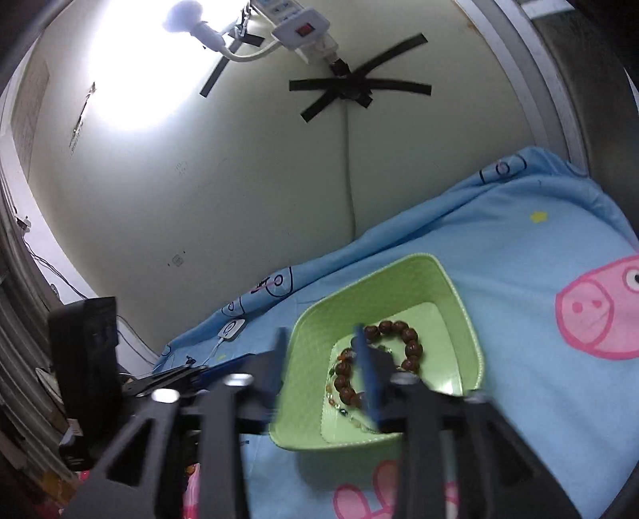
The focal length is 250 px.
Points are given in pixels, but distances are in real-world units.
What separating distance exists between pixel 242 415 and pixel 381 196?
0.364 metres

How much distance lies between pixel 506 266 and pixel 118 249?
0.829 m

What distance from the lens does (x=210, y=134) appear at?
33.8 centimetres

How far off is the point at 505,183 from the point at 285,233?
0.372 metres

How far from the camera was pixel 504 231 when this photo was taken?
0.232m

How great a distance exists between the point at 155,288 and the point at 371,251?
585 millimetres

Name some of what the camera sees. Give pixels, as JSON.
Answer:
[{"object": "power strip", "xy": [303, 28]}, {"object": "necklace", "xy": [344, 411]}, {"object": "bracelet", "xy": [411, 343]}]

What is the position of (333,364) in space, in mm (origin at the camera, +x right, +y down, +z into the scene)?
(13, 94, 239)

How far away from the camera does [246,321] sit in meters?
0.520

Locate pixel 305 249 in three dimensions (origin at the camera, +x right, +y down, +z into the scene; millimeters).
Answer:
(-28, -42, 444)

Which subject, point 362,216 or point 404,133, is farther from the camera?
point 362,216

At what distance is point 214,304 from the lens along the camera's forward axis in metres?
0.568

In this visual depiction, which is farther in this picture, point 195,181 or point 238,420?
point 195,181

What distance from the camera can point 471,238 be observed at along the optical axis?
10.38 inches

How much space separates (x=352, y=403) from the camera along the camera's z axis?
0.193 meters

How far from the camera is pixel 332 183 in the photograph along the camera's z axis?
0.370 m

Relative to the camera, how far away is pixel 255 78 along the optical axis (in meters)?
0.280

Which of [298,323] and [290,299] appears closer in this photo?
[298,323]
